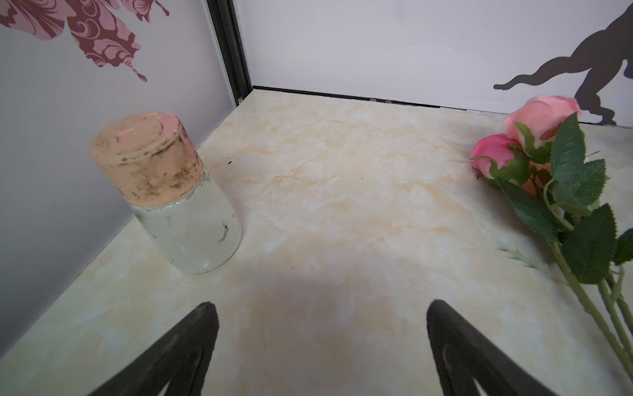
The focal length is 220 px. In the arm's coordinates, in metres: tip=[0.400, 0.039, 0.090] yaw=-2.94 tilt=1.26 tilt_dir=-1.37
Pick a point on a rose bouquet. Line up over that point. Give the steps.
Rose bouquet: pixel (530, 162)
Spot straight below the gripper: (319, 355)
Offset right in the picture ≈ 0.214 m
Offset up in the picture ≈ 0.142 m
Picture right, in the arm's axes = (cos(yaw), sin(yaw)) = (cos(-2.94), sin(-2.94)) = (-0.980, -0.200)
Picture up, in the arm's axes = (-sin(yaw), cos(yaw)) = (0.200, -0.980)
Move = offset right * picture right + offset up * picture up = 0.214 * (-0.980, -0.200) + 0.142 * (0.200, -0.980) = (-0.181, -0.182) m
Goal = tip + move = (0.400, 0.039) + (-0.181, -0.182) = (0.219, -0.143) m
Length of the move = sqrt((-0.181)^2 + (-0.182)^2) = 0.257 m
Lined up already (within 0.02 m)? 0.257 >= 0.02, so no
